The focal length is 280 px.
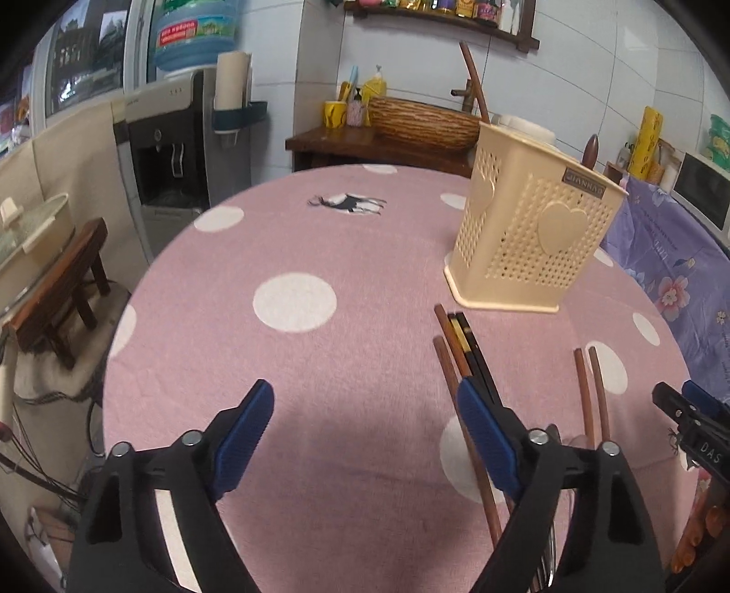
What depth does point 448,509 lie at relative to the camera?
0.123 m

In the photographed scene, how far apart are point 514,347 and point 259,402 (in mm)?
208

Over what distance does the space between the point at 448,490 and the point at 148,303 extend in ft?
0.922

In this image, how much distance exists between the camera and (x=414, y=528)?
11.4 centimetres

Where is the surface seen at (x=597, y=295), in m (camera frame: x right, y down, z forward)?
(0.331, -0.015, 0.297)

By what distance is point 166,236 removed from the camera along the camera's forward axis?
2.430ft

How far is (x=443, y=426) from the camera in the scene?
0.162 m

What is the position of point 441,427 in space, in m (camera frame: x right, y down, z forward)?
(0.048, 0.077, 0.162)

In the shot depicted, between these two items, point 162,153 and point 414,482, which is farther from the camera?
point 162,153

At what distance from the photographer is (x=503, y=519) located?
115mm

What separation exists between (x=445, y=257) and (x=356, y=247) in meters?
0.100

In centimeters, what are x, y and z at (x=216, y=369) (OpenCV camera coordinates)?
(-10.4, 4.4, 17.1)

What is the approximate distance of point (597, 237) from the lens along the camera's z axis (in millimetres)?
185

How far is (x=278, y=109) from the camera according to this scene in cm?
68.8

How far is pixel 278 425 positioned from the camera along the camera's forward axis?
0.151 meters

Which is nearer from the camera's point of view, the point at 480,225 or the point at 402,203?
the point at 480,225

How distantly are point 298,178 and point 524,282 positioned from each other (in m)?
0.386

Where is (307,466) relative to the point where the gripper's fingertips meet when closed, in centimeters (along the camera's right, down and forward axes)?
(-3.2, 5.5, 0.5)

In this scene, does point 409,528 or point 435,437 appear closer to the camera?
point 409,528

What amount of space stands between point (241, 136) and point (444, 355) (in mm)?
891

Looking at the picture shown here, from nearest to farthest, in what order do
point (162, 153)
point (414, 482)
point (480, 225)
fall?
point (414, 482), point (480, 225), point (162, 153)

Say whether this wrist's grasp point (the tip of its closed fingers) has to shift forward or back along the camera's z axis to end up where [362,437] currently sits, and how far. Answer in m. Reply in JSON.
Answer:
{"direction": "forward", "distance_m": 0.023}

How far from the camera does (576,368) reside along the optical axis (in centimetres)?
20.3

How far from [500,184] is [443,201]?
0.274m

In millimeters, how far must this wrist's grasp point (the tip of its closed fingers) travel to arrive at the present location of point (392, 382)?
58

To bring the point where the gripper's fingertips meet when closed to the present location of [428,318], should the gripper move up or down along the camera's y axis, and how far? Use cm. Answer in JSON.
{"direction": "up", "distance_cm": 2.4}

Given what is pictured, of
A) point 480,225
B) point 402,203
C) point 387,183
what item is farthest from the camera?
point 387,183
